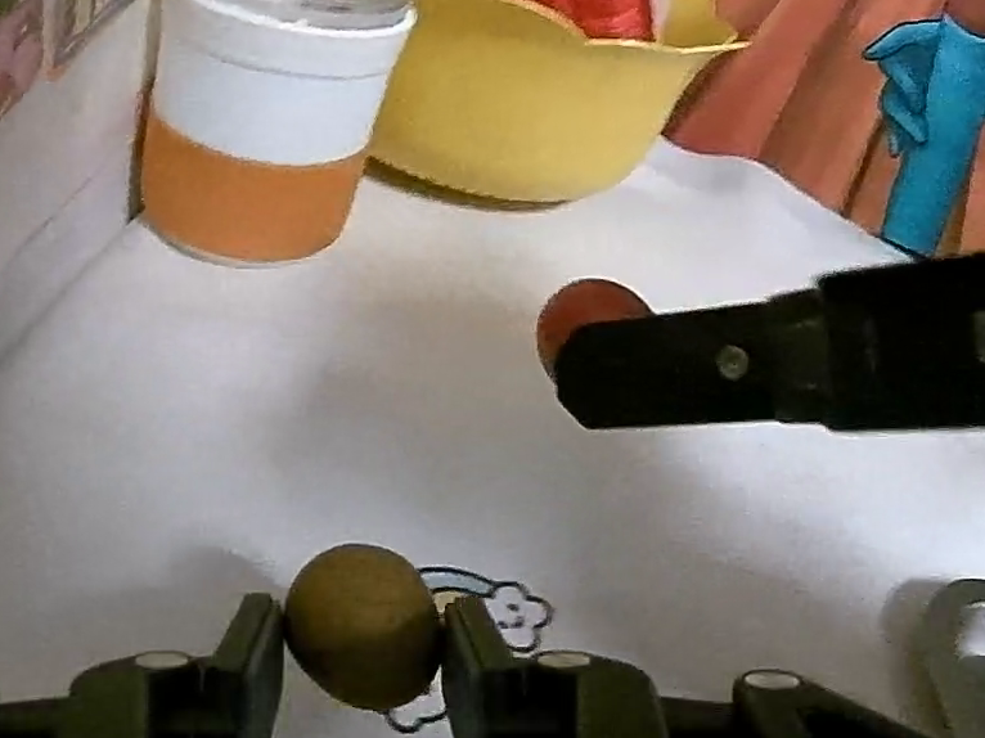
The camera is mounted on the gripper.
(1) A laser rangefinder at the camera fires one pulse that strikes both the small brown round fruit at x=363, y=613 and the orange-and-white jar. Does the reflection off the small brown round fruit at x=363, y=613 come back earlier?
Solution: yes
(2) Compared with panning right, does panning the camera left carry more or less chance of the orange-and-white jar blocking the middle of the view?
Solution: more
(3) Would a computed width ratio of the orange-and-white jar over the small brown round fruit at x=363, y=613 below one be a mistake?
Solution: yes
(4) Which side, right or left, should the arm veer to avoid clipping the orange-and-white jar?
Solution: right
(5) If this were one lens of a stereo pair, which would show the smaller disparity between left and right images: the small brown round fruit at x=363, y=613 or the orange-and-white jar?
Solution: the orange-and-white jar
